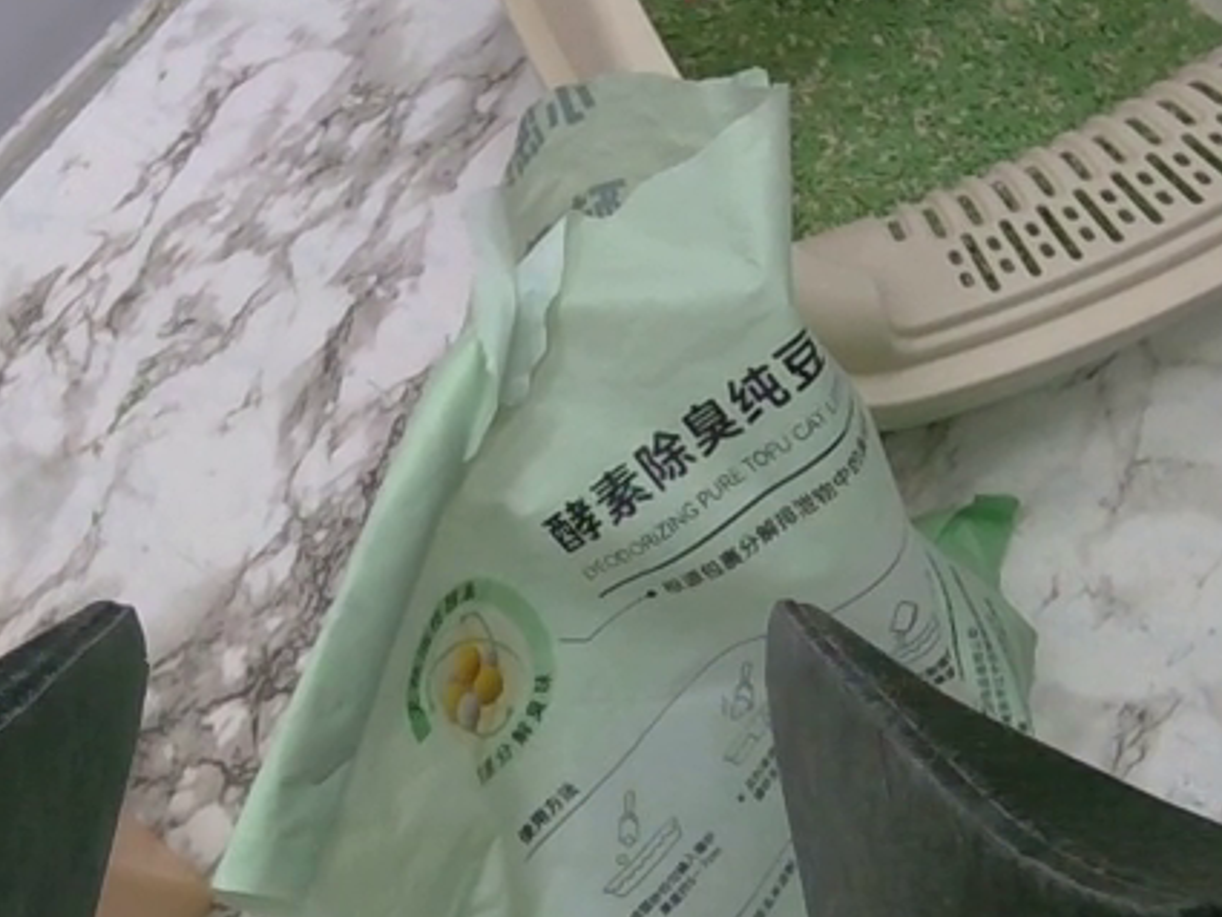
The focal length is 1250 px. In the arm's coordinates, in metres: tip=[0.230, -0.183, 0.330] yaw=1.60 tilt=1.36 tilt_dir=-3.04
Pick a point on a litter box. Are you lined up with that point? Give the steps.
Litter box: pixel (970, 291)
Spot straight below the gripper: (689, 875)
Offset right in the picture ≈ 0.096 m
Offset up in the picture ≈ 0.176 m
Picture right, in the arm's axes = (cos(yaw), sin(yaw)) = (cos(1.60), sin(1.60)) = (-0.029, 1.000)
Picture up, in the arm's axes = (-sin(yaw), cos(yaw)) = (-1.000, -0.029)
Move = offset right × picture right + offset up × picture up = 0.096 × (-0.029, 1.000) + 0.176 × (-1.000, -0.029) = (-0.179, 0.091) m
Target = tip + move = (0.230, -0.183) + (-0.179, 0.091) = (0.051, -0.092) m
Distance to move = √((-0.179)² + 0.091²) = 0.201 m
Lined up (within 0.02 m)? 0.201 ≥ 0.02, so no
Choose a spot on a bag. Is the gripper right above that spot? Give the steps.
Bag: pixel (513, 823)
Spot straight below the gripper: (689, 875)
Offset right in the picture ≈ -0.038 m
Offset up in the picture ≈ 0.010 m
Picture right, in the arm's axes = (cos(yaw), sin(yaw)) = (cos(1.60), sin(1.60)) = (-0.029, 1.000)
Picture up, in the arm's axes = (-sin(yaw), cos(yaw)) = (-1.000, -0.029)
Move = offset right × picture right + offset up × picture up = -0.038 × (-0.029, 1.000) + 0.010 × (-1.000, -0.029) = (-0.009, -0.038) m
Target = tip + move = (0.230, -0.183) + (-0.009, -0.038) = (0.221, -0.221) m
Distance to move = √((-0.009)² + (-0.038)²) = 0.039 m
Lined up (within 0.02 m)? 0.039 ≥ 0.02, so no
